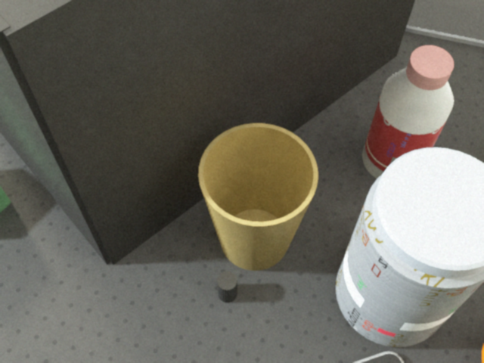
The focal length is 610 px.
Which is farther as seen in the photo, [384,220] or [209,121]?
[209,121]

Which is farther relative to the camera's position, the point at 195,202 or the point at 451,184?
the point at 195,202

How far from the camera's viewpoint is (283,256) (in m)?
0.488

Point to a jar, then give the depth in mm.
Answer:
[415, 247], 331 mm

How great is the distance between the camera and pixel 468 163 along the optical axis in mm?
358

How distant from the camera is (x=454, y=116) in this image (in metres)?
0.559

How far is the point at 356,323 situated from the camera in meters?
0.444

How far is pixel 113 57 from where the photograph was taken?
1.040 ft

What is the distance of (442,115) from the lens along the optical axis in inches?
17.63

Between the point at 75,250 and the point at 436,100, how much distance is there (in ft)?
0.984

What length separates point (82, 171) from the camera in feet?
1.209

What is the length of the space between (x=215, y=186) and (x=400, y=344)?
176 mm

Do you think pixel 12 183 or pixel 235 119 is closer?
pixel 235 119

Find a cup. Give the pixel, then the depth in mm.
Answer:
[257, 191], 486 mm

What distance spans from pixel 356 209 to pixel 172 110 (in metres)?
0.197

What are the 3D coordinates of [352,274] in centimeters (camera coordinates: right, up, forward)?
(7.4, -6.2, 41.0)

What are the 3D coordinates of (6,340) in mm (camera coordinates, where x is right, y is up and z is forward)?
(-175, -118, 455)

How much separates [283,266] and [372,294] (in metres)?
0.107

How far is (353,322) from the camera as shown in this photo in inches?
17.64
